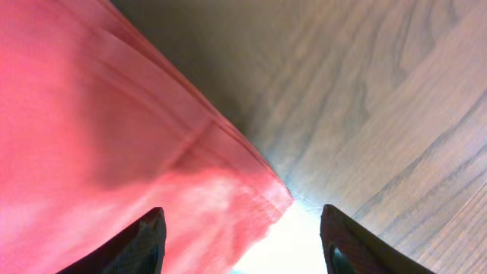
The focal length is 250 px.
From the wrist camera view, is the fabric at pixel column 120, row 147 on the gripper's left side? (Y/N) Y
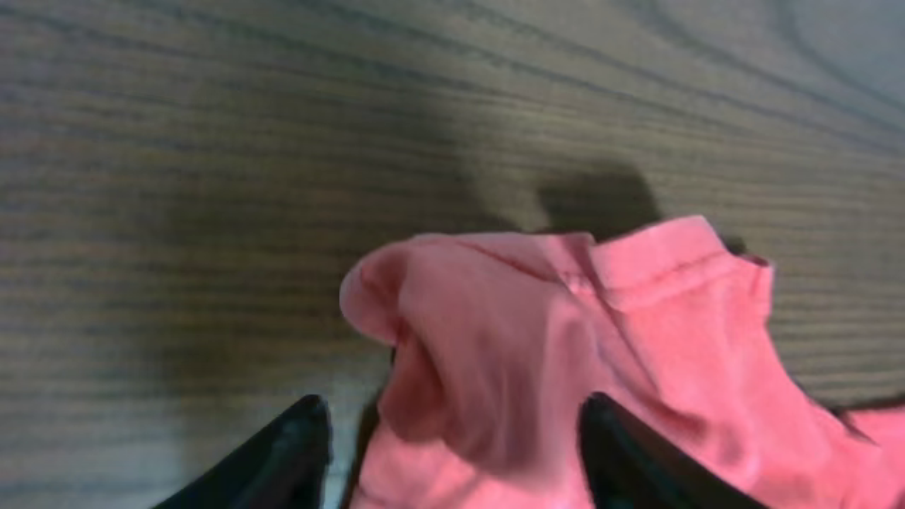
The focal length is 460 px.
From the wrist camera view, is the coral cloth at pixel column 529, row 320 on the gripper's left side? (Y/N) N
